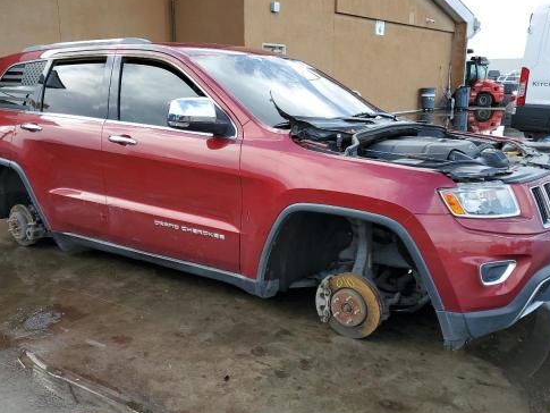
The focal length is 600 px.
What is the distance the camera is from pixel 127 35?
1357 cm

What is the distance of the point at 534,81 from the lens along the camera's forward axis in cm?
1076

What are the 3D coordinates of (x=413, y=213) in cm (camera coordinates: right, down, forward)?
(71, 4, 309)

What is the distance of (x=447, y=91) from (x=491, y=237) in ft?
69.5

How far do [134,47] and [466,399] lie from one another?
3174 mm

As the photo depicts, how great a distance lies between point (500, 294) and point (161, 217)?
7.19 ft

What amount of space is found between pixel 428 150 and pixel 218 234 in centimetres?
138

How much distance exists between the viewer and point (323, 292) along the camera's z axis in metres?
3.70

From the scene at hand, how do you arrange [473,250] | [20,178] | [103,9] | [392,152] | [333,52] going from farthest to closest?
[333,52]
[103,9]
[20,178]
[392,152]
[473,250]

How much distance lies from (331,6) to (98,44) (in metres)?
12.1

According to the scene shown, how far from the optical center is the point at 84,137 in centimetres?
442

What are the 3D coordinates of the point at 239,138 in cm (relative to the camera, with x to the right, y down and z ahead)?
(-22, -41, 367)

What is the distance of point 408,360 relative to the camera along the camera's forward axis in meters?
3.37

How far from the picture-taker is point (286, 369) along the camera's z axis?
3254mm

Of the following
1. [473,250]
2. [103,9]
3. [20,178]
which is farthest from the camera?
[103,9]

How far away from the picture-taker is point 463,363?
11.0ft

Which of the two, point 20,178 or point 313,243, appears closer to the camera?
point 313,243

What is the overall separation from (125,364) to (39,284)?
1587 millimetres

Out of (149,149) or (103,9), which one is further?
(103,9)

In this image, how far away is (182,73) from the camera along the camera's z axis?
13.2 feet

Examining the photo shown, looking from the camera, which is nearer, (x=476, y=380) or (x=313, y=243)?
(x=476, y=380)

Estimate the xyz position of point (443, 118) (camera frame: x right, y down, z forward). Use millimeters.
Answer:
(5461, -2836, 19392)

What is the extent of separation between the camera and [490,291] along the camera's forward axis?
3061 mm
